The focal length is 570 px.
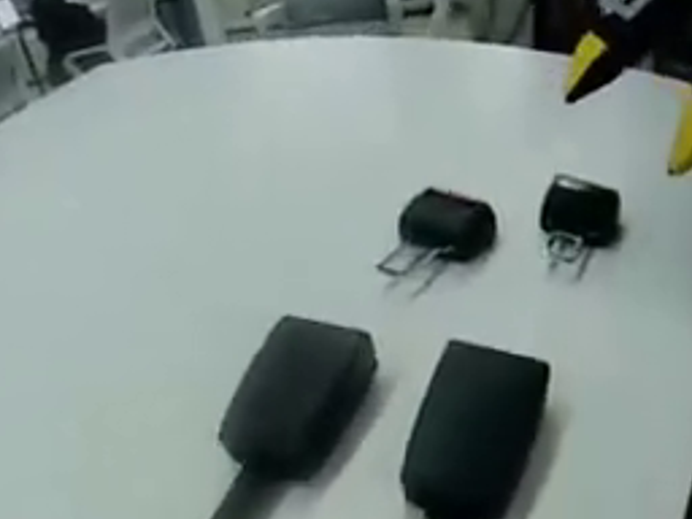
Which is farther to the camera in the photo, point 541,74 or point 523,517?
point 541,74

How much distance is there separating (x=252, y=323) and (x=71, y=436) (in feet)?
0.385

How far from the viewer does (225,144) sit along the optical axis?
1.736 ft

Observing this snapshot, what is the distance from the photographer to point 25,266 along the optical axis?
0.417m

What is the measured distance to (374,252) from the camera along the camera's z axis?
0.356 m

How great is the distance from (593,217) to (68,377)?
0.335 metres

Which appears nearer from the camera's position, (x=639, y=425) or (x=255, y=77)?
(x=639, y=425)

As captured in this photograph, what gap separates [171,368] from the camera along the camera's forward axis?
29.5 centimetres

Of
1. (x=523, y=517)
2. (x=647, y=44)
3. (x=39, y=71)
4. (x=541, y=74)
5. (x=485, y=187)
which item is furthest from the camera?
(x=39, y=71)

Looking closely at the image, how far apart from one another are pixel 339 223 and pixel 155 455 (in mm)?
201

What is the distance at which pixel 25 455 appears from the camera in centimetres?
25.7

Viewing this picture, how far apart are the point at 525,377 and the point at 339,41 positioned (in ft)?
2.230

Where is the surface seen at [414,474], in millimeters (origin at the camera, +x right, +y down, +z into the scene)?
(27, 80, 205)

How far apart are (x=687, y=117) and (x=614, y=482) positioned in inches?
7.61

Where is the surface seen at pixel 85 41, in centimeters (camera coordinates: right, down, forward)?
(-109.5, -105.1, 226.5)

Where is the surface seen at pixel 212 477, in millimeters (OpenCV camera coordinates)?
(-60, 95, 236)

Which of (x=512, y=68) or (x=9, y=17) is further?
(x=9, y=17)

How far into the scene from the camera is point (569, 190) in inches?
14.09

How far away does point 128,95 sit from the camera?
2.483 feet

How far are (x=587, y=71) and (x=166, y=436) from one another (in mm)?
310

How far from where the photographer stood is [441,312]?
307mm

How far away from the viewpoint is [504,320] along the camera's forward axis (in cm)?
29.7

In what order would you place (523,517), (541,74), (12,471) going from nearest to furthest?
(523,517) < (12,471) < (541,74)
